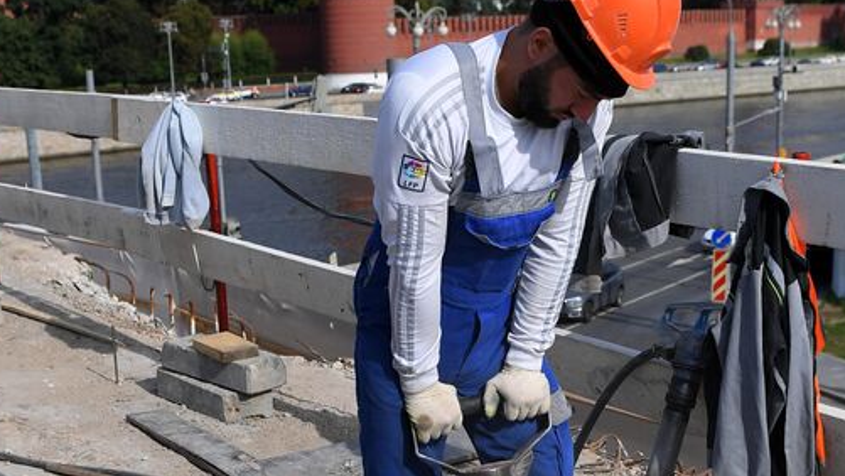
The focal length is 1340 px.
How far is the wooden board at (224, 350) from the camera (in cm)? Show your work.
Edges: (195, 350), (257, 345)
Physical size ≈ 27.4 cm
Size in the image = sqrt((257 - 195)^2 + (350 - 345)^2) = 62 px
Distance from the camera = focal length * physical size / size in the image = 1340 * 27.4 / 62 = 592.2 cm
